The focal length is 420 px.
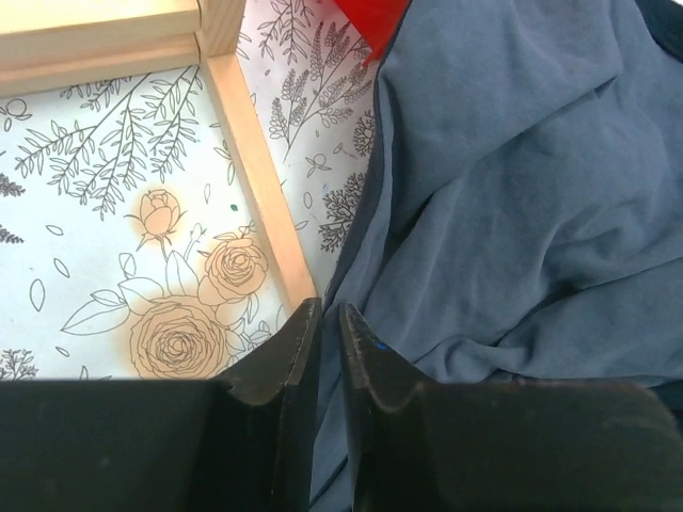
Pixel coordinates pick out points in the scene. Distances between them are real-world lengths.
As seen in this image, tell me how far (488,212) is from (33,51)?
0.157 m

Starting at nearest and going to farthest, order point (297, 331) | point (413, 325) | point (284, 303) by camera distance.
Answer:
point (297, 331)
point (413, 325)
point (284, 303)

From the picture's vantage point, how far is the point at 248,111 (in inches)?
6.43

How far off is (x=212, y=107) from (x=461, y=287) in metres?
0.129

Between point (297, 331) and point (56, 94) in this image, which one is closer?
point (297, 331)

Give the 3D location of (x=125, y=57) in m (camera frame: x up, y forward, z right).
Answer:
(0.076, 0.155, -0.078)

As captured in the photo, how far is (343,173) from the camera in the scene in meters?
0.199

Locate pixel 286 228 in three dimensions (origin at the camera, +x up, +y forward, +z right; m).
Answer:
(0.013, 0.169, -0.019)

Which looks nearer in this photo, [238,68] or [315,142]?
[238,68]

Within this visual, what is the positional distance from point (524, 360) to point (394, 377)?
111 millimetres

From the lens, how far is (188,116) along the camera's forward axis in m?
0.178

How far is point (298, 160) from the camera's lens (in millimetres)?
193

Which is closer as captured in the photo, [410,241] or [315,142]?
[410,241]

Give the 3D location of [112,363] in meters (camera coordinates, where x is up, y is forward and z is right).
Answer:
(-0.042, 0.171, -0.091)

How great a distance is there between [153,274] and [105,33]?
0.294ft

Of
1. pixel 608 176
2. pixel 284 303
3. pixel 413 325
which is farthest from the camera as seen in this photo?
pixel 284 303

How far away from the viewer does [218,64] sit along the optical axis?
0.160 metres

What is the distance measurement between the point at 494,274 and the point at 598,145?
0.053 metres

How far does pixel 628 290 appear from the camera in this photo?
5.96 inches

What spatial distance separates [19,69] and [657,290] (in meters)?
0.239

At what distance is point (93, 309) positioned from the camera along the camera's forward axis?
0.168m

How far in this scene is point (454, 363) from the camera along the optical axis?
17.2cm

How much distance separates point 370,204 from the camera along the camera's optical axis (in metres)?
0.140
